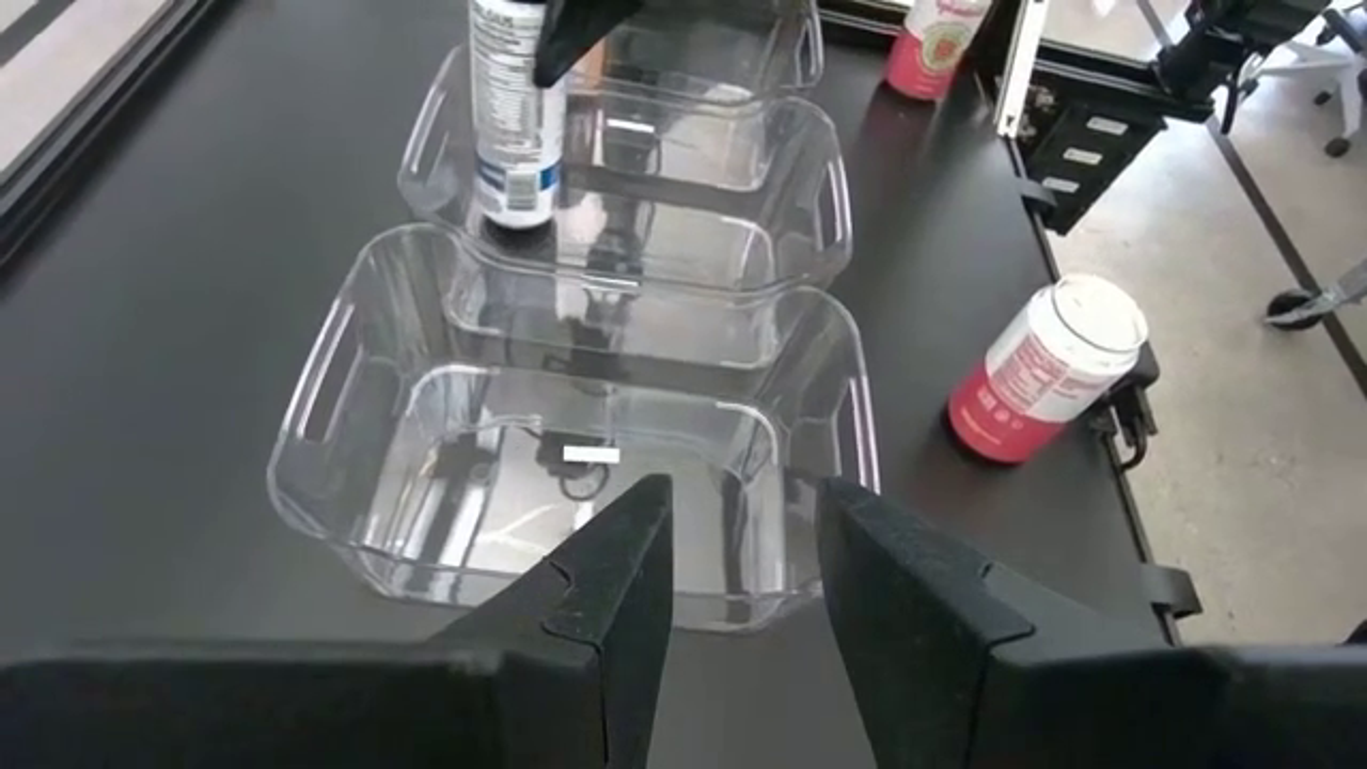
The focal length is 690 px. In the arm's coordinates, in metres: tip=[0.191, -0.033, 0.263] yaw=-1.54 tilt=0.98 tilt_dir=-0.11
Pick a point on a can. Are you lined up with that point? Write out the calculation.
Can: at (1064, 349)
Going straight down, the gripper lands at: (601, 753)
Offset right in the image ~ 0.225 m
Offset up in the image ~ 0.185 m
Image right, in the arm's axes = (cos(yaw), sin(yaw)) = (cos(-1.54), sin(-1.54)) = (0.031, -1.000)
Image up, in the arm's axes = (-sin(yaw), cos(yaw)) = (1.000, 0.031)
Move = offset right * image right + offset up * image up = 0.225 * (0.031, -1.000) + 0.185 * (1.000, 0.031) = (0.192, -0.219) m
Target = tip + move = (0.191, -0.033) + (0.192, -0.219) = (0.383, -0.252) m
Length of the move = sqrt(0.192**2 + (-0.219)**2) = 0.291 m
Lined up (within 0.02 m)? 0.291 >= 0.02, so no
